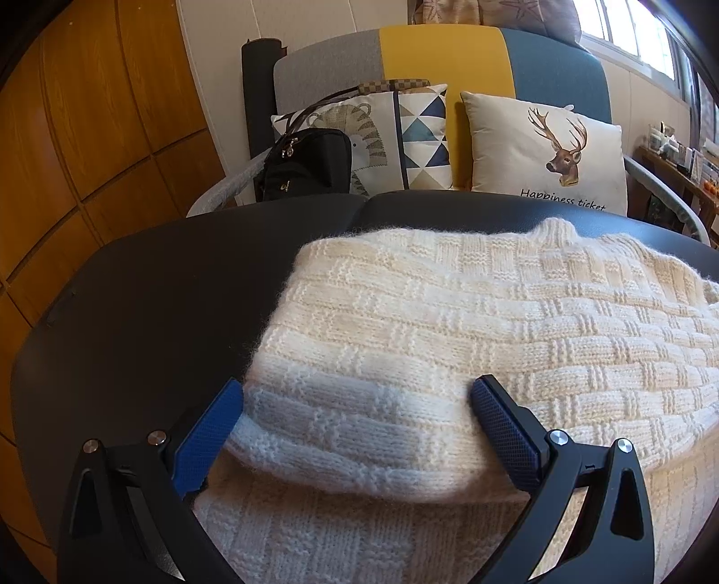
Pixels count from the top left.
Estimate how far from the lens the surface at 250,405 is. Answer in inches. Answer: 4.2
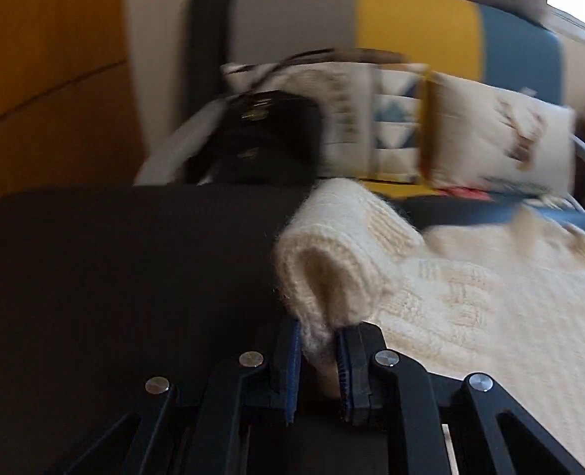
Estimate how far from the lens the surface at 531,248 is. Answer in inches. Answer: 10.2
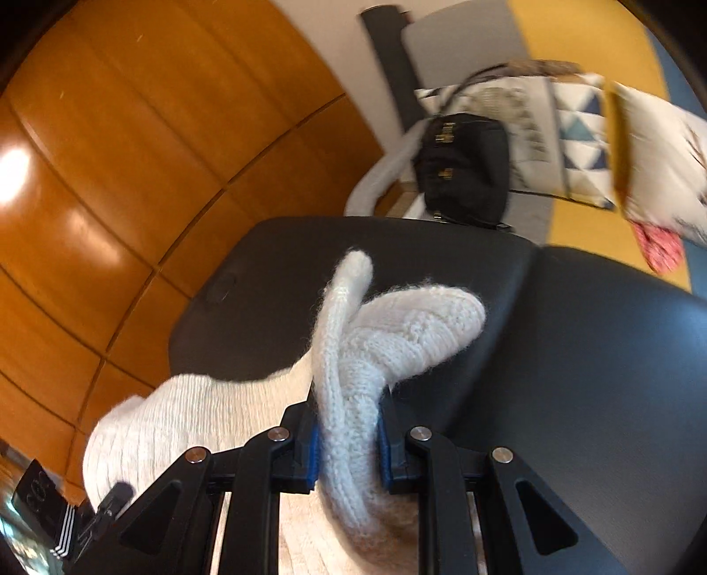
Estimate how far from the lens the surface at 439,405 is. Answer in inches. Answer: 9.2
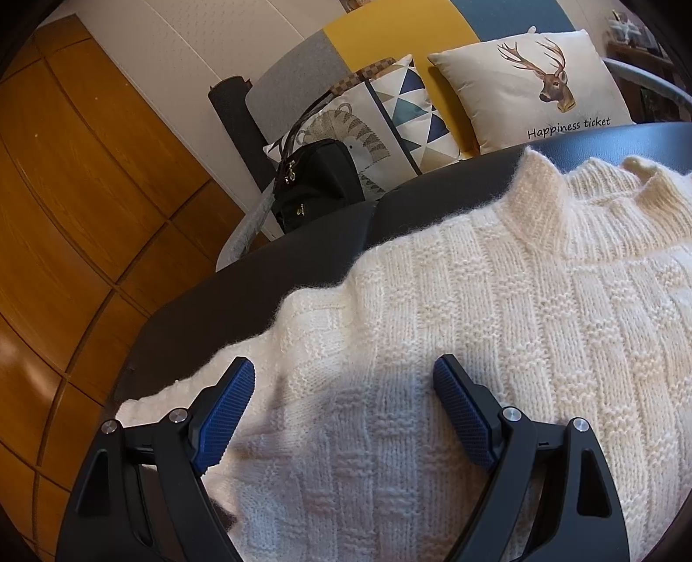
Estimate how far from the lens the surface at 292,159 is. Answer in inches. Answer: 25.1
